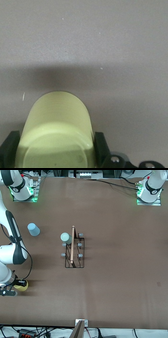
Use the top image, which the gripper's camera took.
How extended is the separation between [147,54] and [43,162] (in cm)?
16.0

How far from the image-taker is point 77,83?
209 millimetres

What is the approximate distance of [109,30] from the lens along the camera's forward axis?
0.208 meters

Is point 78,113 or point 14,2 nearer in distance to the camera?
point 78,113

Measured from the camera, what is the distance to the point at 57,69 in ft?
0.671

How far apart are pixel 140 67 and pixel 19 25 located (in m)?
0.145

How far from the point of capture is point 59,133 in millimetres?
125

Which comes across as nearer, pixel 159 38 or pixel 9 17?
pixel 9 17

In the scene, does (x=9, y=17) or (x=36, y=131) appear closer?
(x=36, y=131)

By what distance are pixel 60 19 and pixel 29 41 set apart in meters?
0.042

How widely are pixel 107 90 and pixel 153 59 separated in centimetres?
6.5

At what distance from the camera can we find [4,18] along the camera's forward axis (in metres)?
0.193

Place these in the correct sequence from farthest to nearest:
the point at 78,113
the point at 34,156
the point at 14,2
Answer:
the point at 14,2
the point at 78,113
the point at 34,156

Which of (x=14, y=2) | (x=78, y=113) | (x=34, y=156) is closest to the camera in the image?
(x=34, y=156)

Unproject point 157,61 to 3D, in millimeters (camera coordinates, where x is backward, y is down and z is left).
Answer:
(-217, -26, -84)

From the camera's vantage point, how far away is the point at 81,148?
12.8 centimetres

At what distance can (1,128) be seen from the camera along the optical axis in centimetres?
20.3

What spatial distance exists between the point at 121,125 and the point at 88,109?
0.044m

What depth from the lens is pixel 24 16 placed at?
0.196m

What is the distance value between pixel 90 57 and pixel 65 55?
2.9 cm

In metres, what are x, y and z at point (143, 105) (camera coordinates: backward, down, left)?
(-0.219, 0.025, -0.069)

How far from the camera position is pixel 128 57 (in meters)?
0.213

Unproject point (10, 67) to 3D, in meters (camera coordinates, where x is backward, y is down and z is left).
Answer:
(-0.198, -0.018, 0.081)
